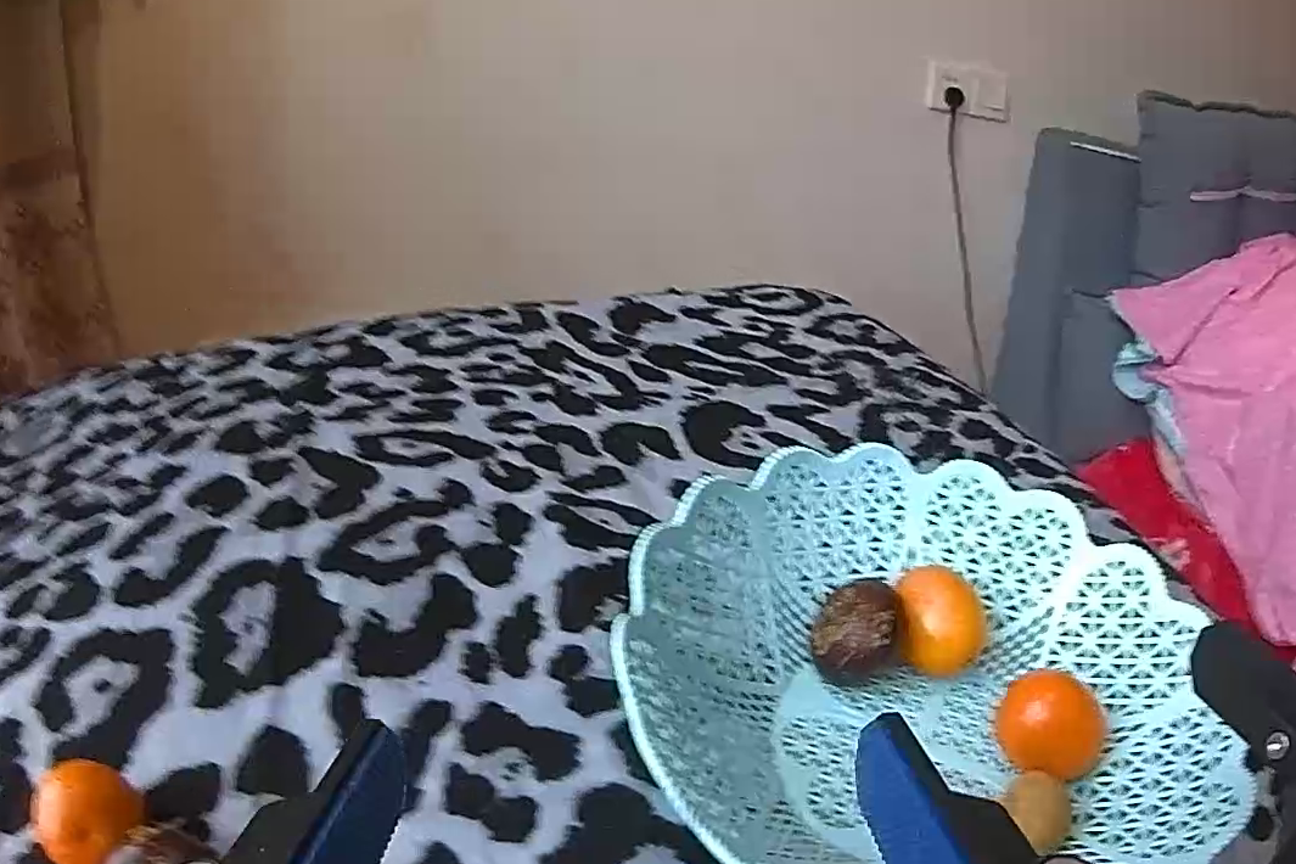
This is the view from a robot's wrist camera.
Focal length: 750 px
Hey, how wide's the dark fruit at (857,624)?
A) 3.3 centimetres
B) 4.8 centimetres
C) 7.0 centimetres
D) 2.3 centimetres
A)
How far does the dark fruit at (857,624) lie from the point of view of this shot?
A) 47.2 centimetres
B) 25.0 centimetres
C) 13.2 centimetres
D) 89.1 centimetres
B)
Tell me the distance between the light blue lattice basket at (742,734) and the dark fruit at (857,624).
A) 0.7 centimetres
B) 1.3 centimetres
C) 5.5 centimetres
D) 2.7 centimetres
C)
